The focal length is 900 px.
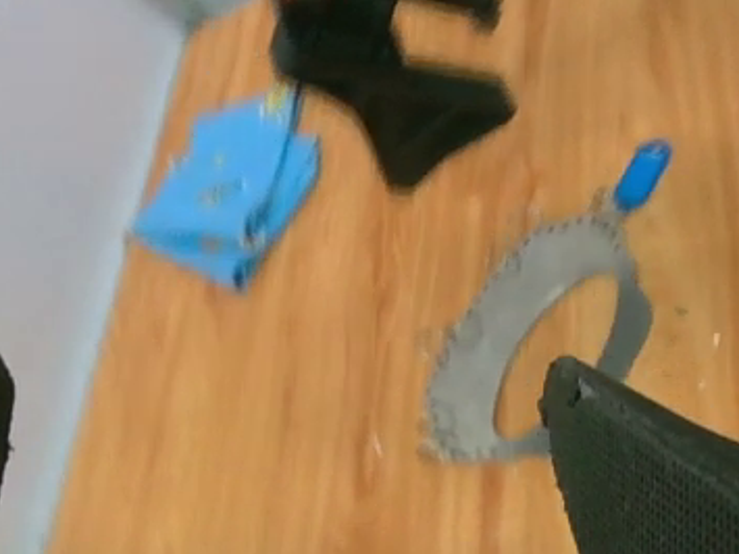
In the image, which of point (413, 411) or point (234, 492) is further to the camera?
point (234, 492)

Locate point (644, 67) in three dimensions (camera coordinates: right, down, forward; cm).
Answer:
(17.6, -13.6, 59.9)

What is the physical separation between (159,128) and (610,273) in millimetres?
601

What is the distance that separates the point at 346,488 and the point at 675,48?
353 mm

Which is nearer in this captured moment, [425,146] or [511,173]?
[425,146]

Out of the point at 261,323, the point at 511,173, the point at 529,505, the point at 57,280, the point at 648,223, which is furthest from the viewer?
the point at 57,280

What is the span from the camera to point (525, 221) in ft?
1.98

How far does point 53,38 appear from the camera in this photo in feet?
2.99

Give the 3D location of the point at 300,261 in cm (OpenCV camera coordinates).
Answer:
(-5.8, -1.3, 72.6)

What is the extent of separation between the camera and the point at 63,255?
869 mm

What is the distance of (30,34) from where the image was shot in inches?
34.96

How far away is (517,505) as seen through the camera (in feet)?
1.70

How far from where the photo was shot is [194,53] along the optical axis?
1.01 m

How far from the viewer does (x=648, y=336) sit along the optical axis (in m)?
0.51

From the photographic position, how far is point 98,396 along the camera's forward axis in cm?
82.2

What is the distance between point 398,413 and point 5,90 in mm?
531

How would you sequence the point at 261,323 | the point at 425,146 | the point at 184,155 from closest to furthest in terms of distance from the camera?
the point at 425,146, the point at 261,323, the point at 184,155

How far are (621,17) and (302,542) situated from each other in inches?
16.35

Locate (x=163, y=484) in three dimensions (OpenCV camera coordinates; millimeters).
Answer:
(-166, 165, 710)

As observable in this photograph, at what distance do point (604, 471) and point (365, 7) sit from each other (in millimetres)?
243

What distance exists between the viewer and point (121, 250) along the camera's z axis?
91.3 cm

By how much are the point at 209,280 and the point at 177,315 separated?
4.4 centimetres

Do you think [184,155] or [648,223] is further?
[184,155]
